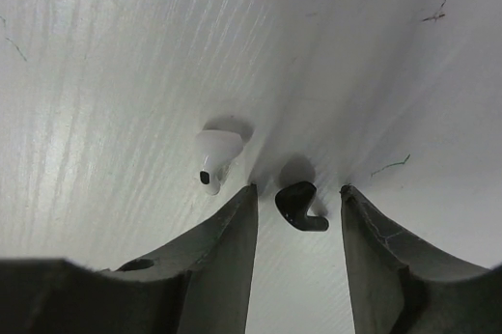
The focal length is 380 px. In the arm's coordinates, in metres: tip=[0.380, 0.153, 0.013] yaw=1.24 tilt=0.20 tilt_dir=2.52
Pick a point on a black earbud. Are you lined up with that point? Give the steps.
Black earbud: at (298, 204)
Going straight down, the gripper lands at: (299, 193)
Error right in the picture ≈ -0.001 m
Error up in the picture ≈ 0.000 m
Picture right, in the arm's axes = (cos(yaw), sin(yaw)) = (cos(1.24), sin(1.24)) = (0.325, 0.946)
Picture up, in the arm's axes = (-sin(yaw), cos(yaw)) = (-0.946, 0.325)
Move = error right * picture right + error up * picture up = -0.001 * (0.325, 0.946) + 0.000 * (-0.946, 0.325) = (0.000, -0.001) m
Target = tip + move = (0.380, 0.153) + (0.000, -0.001) = (0.380, 0.152) m
Distance to move = sqrt(0.000^2 + (-0.001)^2) = 0.001 m
Lined up (within 0.02 m)? 0.001 < 0.02, so yes
